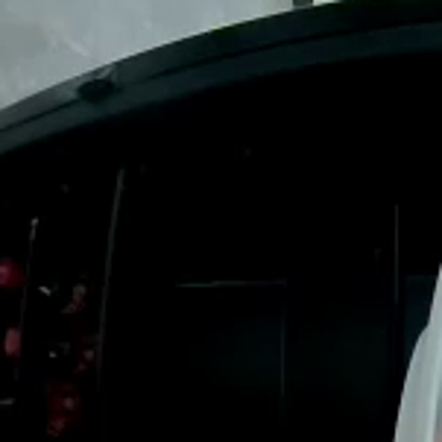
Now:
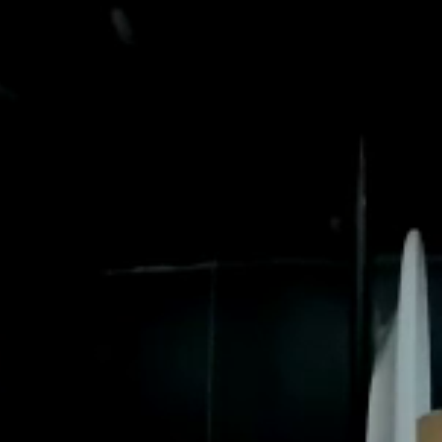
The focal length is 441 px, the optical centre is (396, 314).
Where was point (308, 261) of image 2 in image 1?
[358, 282]
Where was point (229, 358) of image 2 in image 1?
[296, 357]
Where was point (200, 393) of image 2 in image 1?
[272, 384]
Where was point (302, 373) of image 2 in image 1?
[353, 369]
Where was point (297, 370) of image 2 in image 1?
[348, 367]
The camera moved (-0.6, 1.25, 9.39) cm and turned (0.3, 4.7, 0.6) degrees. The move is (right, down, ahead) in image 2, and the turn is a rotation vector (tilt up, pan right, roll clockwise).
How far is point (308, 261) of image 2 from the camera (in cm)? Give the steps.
Match in image 1: (358, 282)
Lens distortion: small
Without the rotation = (358, 282) rotated by (-0.3, -4.7, -0.6) degrees = (321, 285)
Disparity in y = 285 - 261 = 24 px
Pixels from centre = 285 - 314 = -29 px
Depth = (focal length * move down - pixels from centre * move ahead) / disparity = (441 * 1.25 - (-29) * 9.39) / 24 = (551.25 - (-272.31)) / 24 = 823.56 / 24 = 34.3 cm
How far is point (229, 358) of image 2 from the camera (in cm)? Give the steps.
Match in image 1: (296, 357)
Lens distortion: too large to triangulate
Depth ~ 33.1 cm
